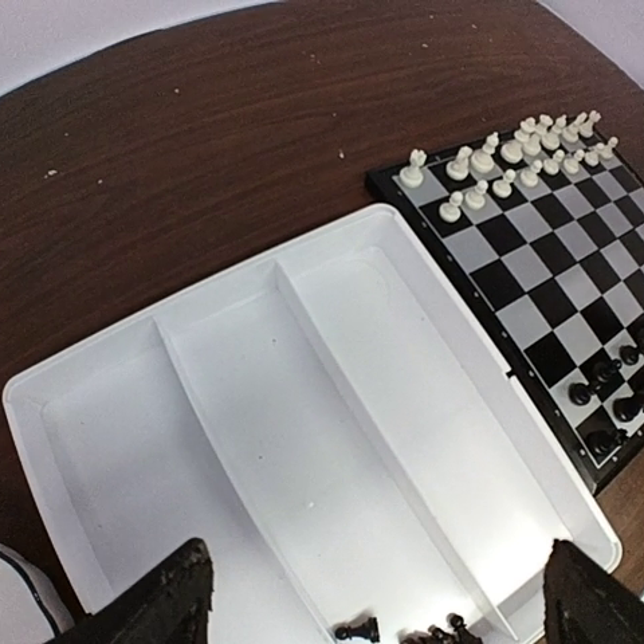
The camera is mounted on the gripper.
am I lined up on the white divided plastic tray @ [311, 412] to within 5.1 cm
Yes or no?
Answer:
no
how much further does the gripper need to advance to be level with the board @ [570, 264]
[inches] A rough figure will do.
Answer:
For the fingertips to be even with the board @ [570, 264], the arm must advance 10 in.
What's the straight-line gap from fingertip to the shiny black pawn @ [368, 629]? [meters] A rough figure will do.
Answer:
The shiny black pawn @ [368, 629] is located 0.16 m from the end effector's fingertips.
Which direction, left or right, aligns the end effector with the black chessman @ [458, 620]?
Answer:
The black chessman @ [458, 620] lies to the gripper's right.
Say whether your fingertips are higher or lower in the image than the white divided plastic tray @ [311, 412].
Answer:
In the image, the fingertips appear lower than the white divided plastic tray @ [311, 412].
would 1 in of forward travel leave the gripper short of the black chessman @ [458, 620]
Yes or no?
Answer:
yes
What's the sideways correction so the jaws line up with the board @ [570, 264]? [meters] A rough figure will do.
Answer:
The side-to-side move that centers the gripper on the board @ [570, 264] is 0.15 m to the right.
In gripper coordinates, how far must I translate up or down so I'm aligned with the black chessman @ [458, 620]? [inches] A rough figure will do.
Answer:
The up/down offset of the black chessman @ [458, 620] from the tool axis, in the end effector's frame, is 6 in down.
